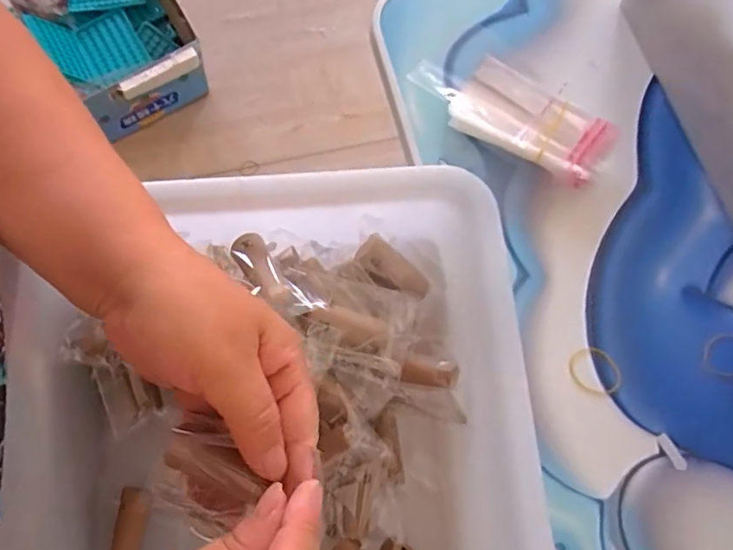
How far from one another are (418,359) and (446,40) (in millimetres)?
239

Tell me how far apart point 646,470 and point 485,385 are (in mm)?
118

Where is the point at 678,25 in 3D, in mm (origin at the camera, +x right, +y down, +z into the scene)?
(211, -172, 435)

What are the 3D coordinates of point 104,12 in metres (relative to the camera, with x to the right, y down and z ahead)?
(-0.455, -0.454, 0.935)

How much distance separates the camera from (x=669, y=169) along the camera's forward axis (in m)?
0.435

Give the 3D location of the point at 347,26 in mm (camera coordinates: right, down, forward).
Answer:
(-43, -481, 1120)

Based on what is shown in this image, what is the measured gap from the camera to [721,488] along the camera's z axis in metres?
0.381

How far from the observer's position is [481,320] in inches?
13.83

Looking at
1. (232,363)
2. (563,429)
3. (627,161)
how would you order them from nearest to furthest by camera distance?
(232,363), (563,429), (627,161)

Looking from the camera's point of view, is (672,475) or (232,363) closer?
(232,363)

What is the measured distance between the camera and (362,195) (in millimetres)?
348

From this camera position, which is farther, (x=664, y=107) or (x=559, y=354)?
(x=664, y=107)

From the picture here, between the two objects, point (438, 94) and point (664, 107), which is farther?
point (664, 107)

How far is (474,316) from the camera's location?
0.355 meters

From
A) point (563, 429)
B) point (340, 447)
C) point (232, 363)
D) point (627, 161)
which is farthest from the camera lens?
point (627, 161)

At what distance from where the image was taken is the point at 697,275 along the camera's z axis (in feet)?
1.381

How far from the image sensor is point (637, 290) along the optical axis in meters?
0.416

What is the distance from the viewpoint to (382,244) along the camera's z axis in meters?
0.360

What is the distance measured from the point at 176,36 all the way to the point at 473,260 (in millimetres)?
811

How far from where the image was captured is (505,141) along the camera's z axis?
40.2 centimetres

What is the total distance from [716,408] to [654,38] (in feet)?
0.862

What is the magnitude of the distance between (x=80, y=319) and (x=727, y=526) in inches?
16.52

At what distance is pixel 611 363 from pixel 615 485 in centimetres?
7.4
